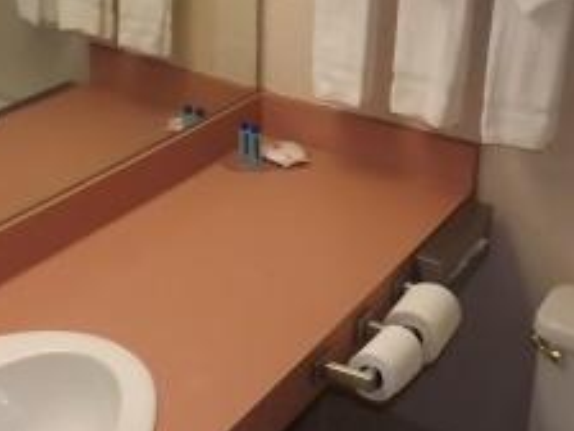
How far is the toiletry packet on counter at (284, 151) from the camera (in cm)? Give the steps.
Opposite edges: (260, 151), (308, 157)
Physical size ≈ 10.5 cm
Size in pixels = √((308 − 260)² + (157 − 151)²) = 48 px
Focal length ≈ 960 px
Depth = focal length × physical size ÷ size in pixels = 960 × 10.5 ÷ 48 = 210.0 cm
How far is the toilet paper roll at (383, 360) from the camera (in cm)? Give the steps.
Opposite edges: (414, 332), (357, 392)
Physical size ≈ 13.1 cm
Size in pixels = √((414 − 357)² + (392 − 332)²) = 83 px
Depth = focal length × physical size ÷ size in pixels = 960 × 13.1 ÷ 83 = 151.5 cm
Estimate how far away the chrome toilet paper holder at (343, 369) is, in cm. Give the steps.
Opposite edges: (363, 319), (363, 395)
Physical size ≈ 11.8 cm
Size in pixels = 395 − 319 = 76 px
Depth = focal length × physical size ÷ size in pixels = 960 × 11.8 ÷ 76 = 149.1 cm
